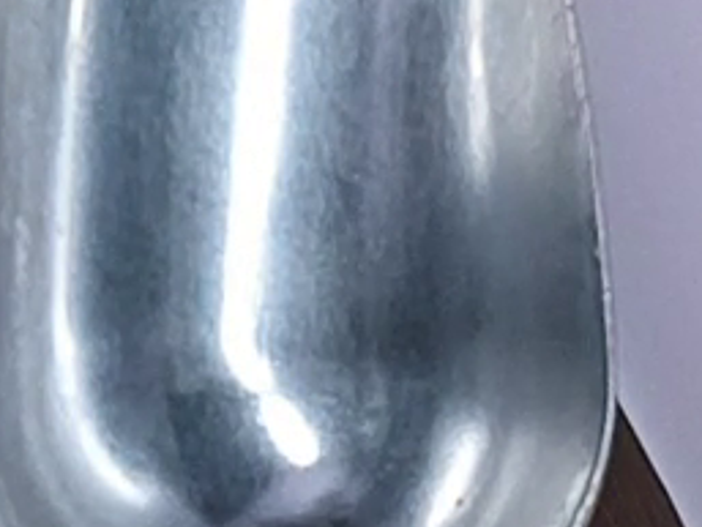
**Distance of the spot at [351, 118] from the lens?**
Close to 10.4 centimeters.

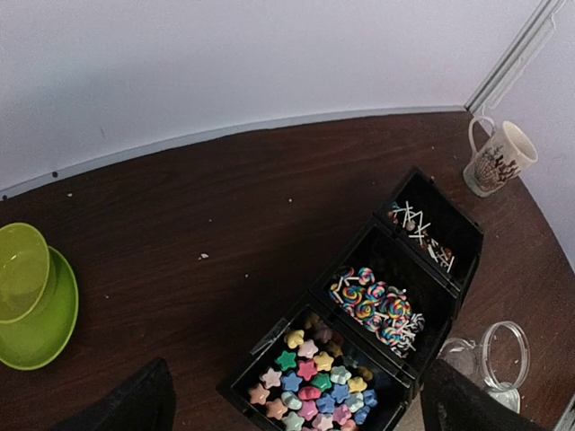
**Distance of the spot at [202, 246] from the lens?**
Close to 35.0 centimeters.

